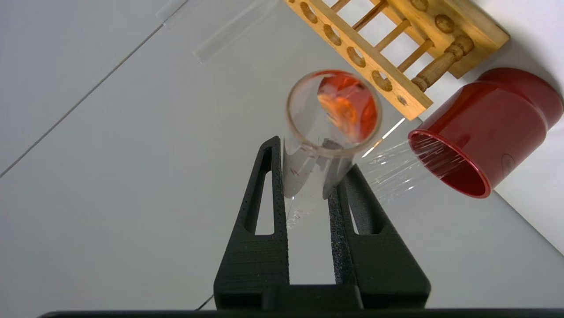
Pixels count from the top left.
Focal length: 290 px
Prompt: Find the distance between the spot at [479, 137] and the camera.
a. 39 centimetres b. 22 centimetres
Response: b

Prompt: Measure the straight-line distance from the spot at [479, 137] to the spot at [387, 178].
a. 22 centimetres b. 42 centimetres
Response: a

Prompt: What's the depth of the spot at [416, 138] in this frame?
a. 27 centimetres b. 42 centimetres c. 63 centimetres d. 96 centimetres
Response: a

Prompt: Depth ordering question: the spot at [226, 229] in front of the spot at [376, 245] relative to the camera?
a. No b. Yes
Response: a

